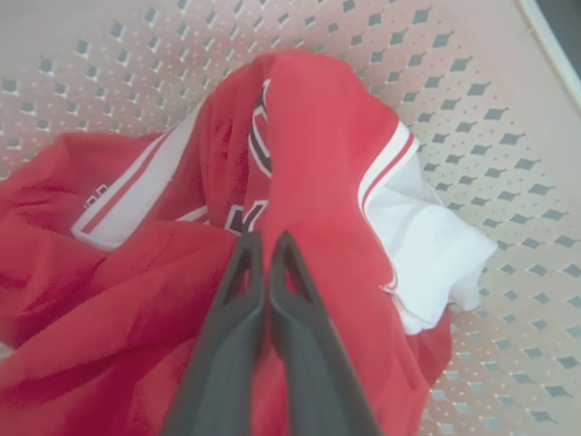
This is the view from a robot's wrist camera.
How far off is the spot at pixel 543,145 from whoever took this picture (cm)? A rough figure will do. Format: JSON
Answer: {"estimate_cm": 14}
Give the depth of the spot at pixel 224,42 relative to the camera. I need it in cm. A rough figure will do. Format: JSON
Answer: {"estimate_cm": 17}
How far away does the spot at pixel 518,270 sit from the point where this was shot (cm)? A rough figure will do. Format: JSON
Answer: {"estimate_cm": 17}
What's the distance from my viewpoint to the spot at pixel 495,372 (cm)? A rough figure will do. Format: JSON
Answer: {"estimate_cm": 17}
